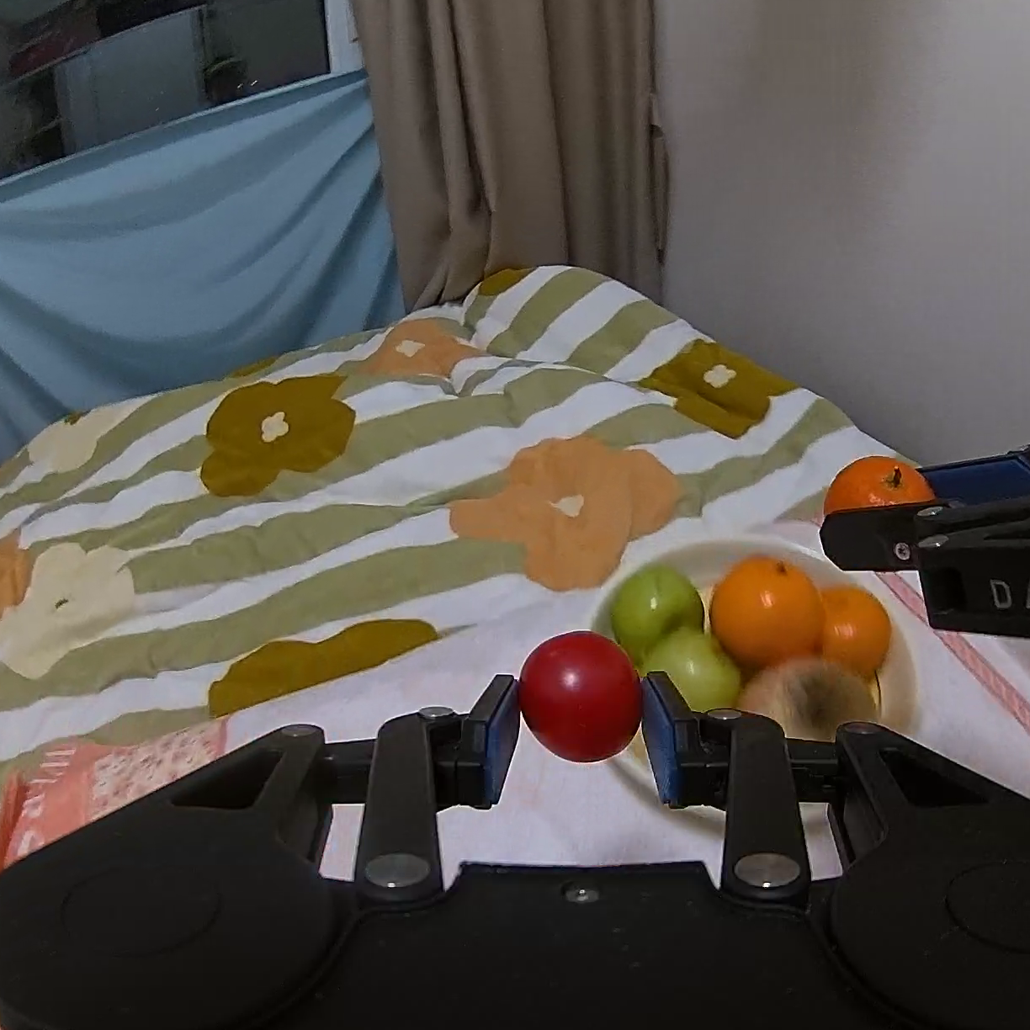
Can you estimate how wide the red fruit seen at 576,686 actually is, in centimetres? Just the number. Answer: 2.8
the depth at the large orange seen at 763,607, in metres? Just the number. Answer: 0.302
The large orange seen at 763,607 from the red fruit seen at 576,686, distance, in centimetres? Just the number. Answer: 18.7
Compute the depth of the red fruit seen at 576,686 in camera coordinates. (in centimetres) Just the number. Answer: 14.0
